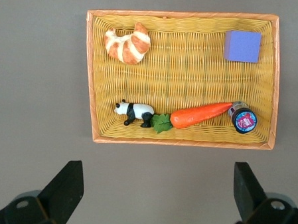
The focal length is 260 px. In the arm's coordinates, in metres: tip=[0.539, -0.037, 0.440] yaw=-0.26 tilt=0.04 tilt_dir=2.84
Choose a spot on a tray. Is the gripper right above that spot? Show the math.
Tray: pixel (181, 14)
Spot straight below the gripper: (177, 90)
Gap right in the picture ≈ 0.013 m
Gap up in the picture ≈ 0.163 m
Picture right, in the arm's axes = (cos(yaw), sin(yaw)) = (cos(-0.26), sin(-0.26)) = (0.966, -0.257)
Picture up, in the arm's axes = (-sin(yaw), cos(yaw)) = (0.257, 0.966)
Move = gap right * picture right + gap up * picture up = 0.013 * (0.966, -0.257) + 0.163 * (0.257, 0.966) = (0.054, 0.154) m
Target = tip + move = (0.539, -0.037) + (0.054, 0.154) = (0.593, 0.117) m
Length of the move = sqrt(0.054^2 + 0.154^2) = 0.163 m
Lined up (within 0.02 m)? 0.163 >= 0.02, so no
